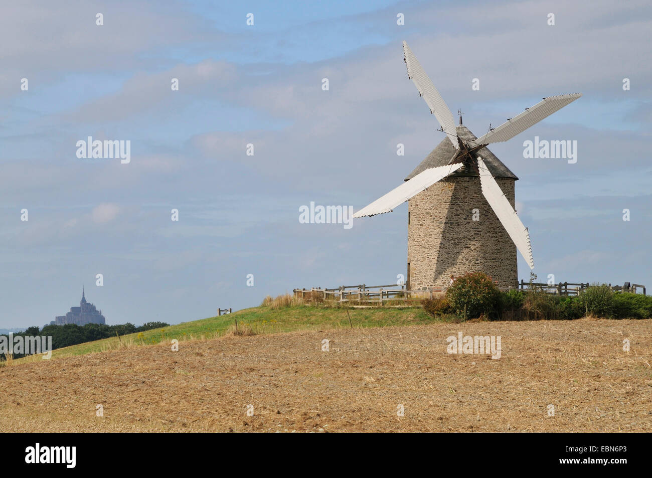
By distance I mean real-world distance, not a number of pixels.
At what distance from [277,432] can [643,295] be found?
90.7 ft

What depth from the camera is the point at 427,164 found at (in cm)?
3903

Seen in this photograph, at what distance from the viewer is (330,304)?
35.9 meters

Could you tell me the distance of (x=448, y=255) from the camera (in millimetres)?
36781

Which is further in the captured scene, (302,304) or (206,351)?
(302,304)

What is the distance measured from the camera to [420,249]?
3784cm

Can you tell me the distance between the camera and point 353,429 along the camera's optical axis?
11281mm

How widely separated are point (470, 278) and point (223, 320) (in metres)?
15.0

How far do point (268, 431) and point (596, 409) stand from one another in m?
7.08

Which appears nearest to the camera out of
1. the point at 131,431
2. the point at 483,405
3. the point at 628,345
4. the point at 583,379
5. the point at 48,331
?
the point at 131,431

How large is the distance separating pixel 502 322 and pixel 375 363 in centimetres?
1196

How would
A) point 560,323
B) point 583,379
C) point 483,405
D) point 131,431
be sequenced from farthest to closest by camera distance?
1. point 560,323
2. point 583,379
3. point 483,405
4. point 131,431

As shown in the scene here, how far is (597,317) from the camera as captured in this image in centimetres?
3064

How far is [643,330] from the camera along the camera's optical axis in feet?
81.3

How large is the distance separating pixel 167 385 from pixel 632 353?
560 inches

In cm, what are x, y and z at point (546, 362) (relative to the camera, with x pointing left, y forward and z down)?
(-658, 1834, 367)

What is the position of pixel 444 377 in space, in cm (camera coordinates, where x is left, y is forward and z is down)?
(-321, 1667, 376)

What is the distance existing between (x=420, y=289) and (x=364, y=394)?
23.4 meters

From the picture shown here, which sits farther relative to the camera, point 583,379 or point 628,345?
point 628,345

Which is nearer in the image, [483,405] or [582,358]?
[483,405]

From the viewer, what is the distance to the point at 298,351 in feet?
71.0
